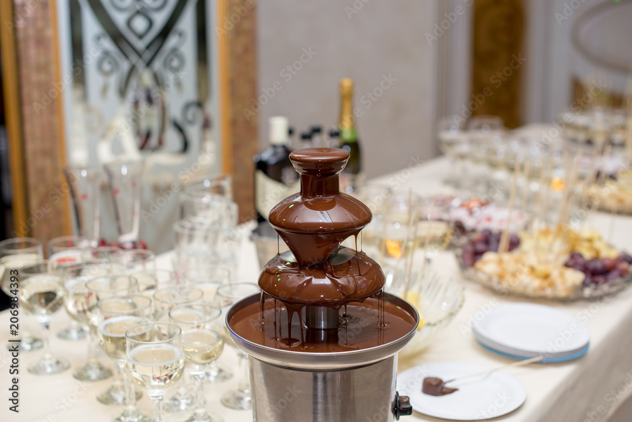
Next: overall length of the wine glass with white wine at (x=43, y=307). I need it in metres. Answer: Maybe 0.159 m.
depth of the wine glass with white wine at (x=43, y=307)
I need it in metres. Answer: About 1.377 m.
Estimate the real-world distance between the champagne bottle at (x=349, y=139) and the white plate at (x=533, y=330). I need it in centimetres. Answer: I get 82.9 cm.
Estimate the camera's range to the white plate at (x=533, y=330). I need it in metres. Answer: Depth: 1.521 m.
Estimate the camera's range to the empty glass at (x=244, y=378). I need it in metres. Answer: About 1.337 m.
